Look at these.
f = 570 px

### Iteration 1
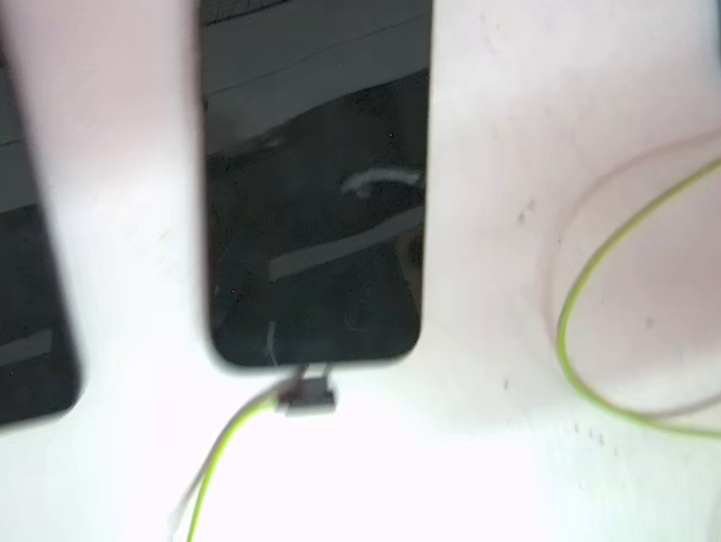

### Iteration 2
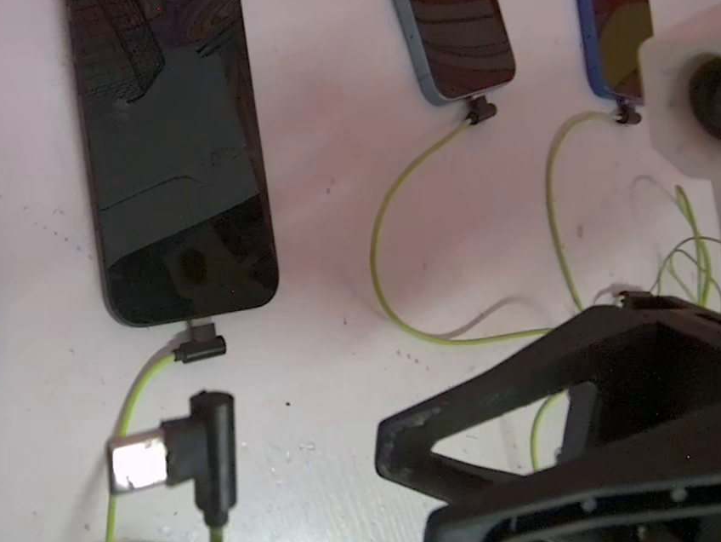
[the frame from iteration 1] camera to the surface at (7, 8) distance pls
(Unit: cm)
14.4 cm

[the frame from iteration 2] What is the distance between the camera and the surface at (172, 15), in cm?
21.1 cm

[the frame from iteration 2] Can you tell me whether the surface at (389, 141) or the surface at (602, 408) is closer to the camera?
the surface at (602, 408)

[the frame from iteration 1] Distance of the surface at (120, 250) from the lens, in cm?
16.6 cm

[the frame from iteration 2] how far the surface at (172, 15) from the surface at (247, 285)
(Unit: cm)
10.3 cm

